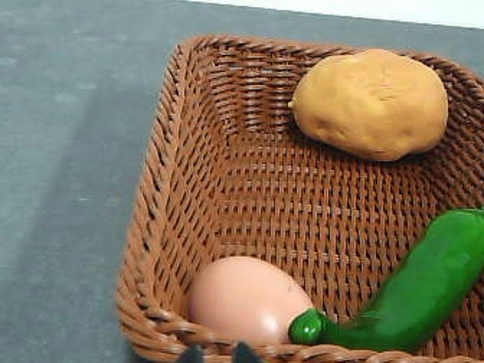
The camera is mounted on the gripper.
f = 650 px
Question: Width of the matte orange fruit @ (372, 104) please. Roughly is fine.
Answer: 0.09 metres

Question: checking depth order, the matte orange fruit @ (372, 104) or the green pepper @ (418, 287) nearer the camera?
Answer: the green pepper

Question: I want to know how far the pale egg @ (248, 298) is from the camera. Roughly is fine.
Answer: 0.24 metres

